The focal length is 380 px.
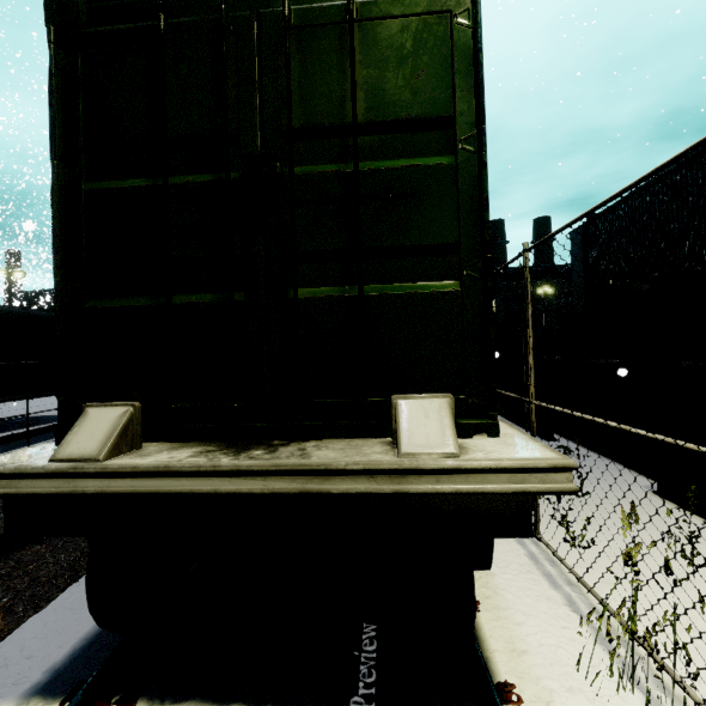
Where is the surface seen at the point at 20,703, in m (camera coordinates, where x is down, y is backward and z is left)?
(1.97, -2.19, 1.86)

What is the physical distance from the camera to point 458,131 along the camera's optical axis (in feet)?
6.92

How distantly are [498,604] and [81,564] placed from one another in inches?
154

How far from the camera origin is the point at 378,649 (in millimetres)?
2475

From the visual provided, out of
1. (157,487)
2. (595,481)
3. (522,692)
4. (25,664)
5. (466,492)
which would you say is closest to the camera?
(466,492)

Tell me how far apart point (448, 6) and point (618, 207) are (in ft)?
44.3

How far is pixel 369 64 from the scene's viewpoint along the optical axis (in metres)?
2.16

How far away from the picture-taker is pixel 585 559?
3.72m

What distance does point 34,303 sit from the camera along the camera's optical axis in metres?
67.3

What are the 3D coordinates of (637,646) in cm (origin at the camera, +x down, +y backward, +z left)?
(194, -254, -188)

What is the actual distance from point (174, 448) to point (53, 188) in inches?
66.7

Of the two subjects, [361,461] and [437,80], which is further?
[437,80]

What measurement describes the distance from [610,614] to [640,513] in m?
2.50

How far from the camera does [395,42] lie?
7.06 feet

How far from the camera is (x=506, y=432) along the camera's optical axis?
7.13ft

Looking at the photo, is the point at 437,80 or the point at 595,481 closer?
the point at 437,80

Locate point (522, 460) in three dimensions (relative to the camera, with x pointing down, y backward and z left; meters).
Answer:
(0.46, -1.63, -0.72)

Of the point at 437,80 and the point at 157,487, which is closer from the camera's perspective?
the point at 157,487

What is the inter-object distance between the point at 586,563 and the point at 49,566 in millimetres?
5187

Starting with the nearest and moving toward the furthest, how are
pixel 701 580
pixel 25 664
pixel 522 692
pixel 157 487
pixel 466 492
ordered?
pixel 466 492 → pixel 157 487 → pixel 522 692 → pixel 25 664 → pixel 701 580

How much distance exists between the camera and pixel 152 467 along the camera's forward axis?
5.79ft

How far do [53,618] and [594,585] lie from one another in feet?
13.9

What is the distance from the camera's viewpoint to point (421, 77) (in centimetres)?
214
